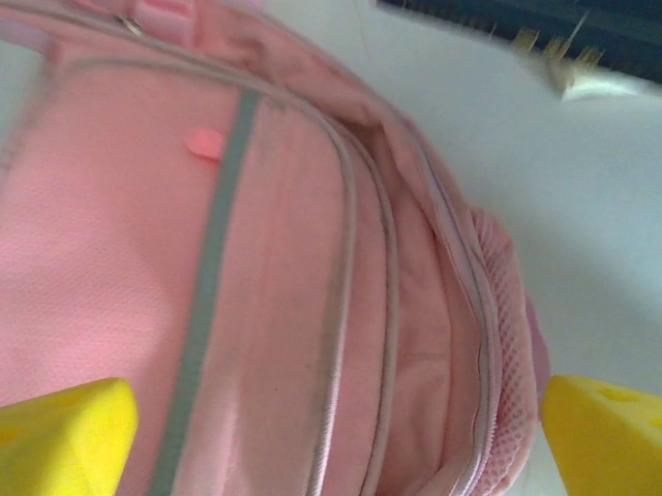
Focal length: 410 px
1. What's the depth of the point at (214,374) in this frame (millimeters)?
149
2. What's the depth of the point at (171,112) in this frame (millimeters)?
182
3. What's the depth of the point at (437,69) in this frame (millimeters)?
284
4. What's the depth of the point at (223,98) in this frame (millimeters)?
187
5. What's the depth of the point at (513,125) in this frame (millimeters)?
278
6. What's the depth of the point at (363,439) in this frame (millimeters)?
162
